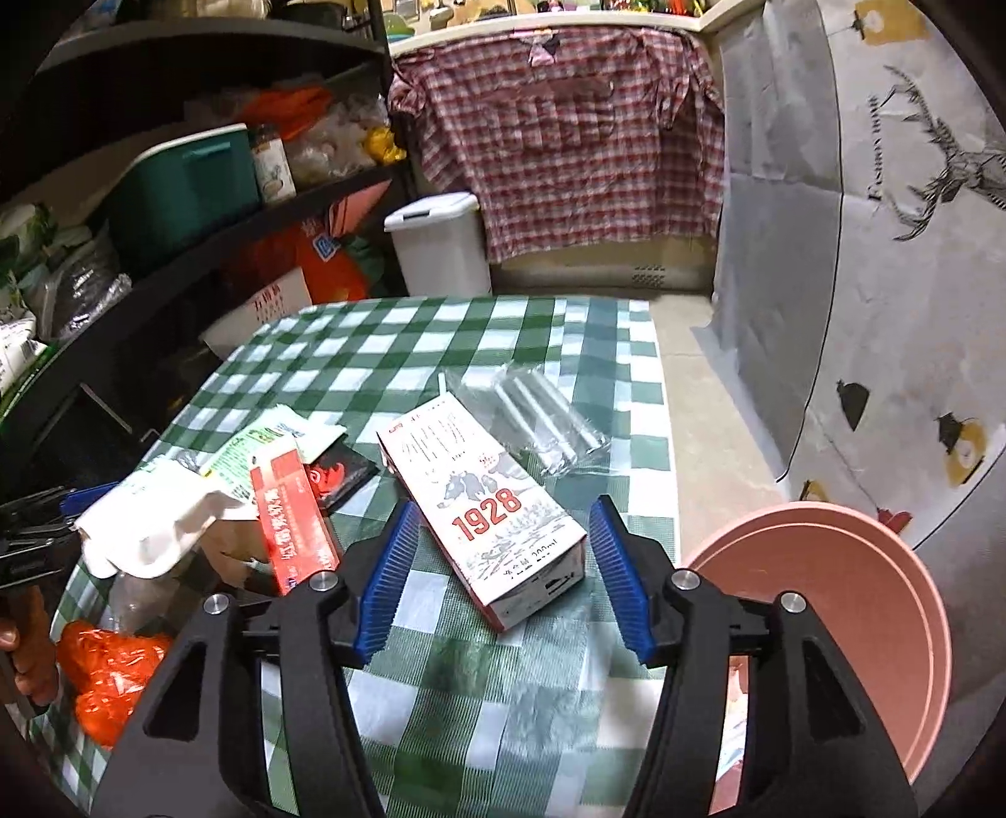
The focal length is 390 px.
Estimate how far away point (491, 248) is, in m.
0.909
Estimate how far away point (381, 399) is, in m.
0.286
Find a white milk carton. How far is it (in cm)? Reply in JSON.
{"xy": [511, 543], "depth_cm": 14.0}
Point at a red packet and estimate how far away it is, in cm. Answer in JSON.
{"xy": [302, 549], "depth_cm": 15.8}
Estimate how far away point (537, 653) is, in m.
0.137
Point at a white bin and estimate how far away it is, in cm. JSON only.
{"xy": [438, 231], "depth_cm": 77.2}
